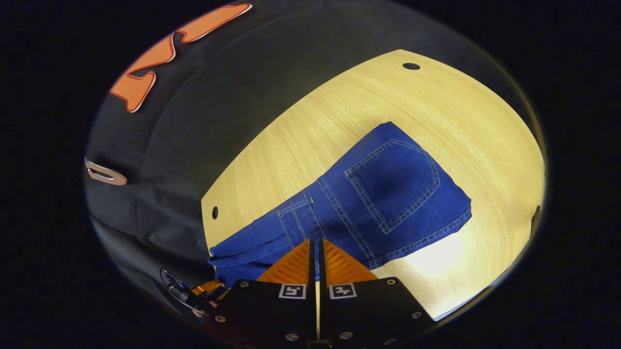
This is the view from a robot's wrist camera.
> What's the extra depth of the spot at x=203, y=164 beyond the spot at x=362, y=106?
About 5 in.
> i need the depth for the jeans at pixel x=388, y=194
About 8 in.
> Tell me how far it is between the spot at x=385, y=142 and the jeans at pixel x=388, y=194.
About 3 in.
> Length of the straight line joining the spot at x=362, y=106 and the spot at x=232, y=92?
About 12 in.
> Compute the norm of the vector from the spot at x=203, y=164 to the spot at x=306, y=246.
About 19 in.
